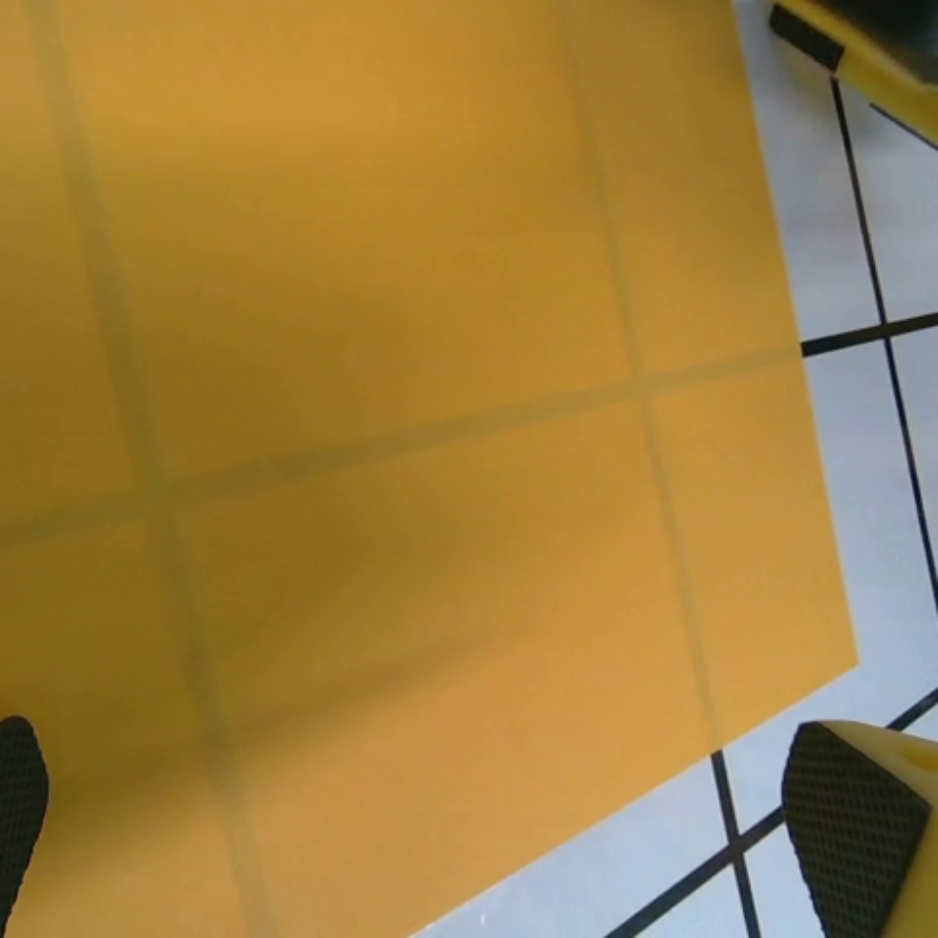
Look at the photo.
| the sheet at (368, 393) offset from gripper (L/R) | Left by 0.7 cm. |
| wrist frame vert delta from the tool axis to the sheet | Up by 2.8 cm. |
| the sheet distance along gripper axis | 5.0 cm. |
